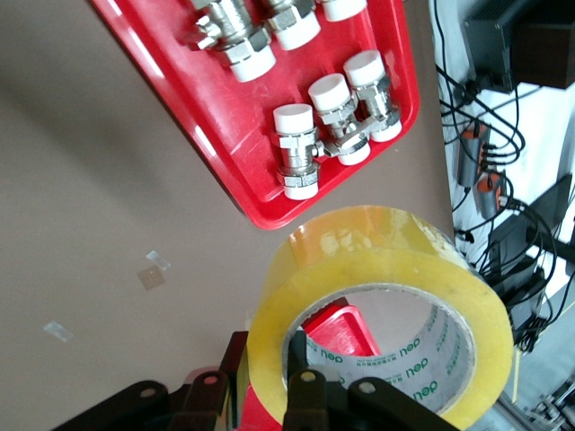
Comparing how far the surface at (366, 196) and the surface at (327, 386) are from the camera, the nearer is the surface at (327, 386).
Comparing how far the surface at (159, 23) and the surface at (303, 187) are from the camera, the nearer is the surface at (159, 23).
Comparing how far the surface at (246, 291) and the surface at (346, 15) are from the camera, the nearer is the surface at (346, 15).
The photo places the surface at (5, 306) at a depth of 13.8 inches.
The distance separating the surface at (366, 196) and the surface at (5, 306) is roughly 17.9 inches.
From the surface at (246, 291) to the surface at (327, 386) it is 15.4 inches.
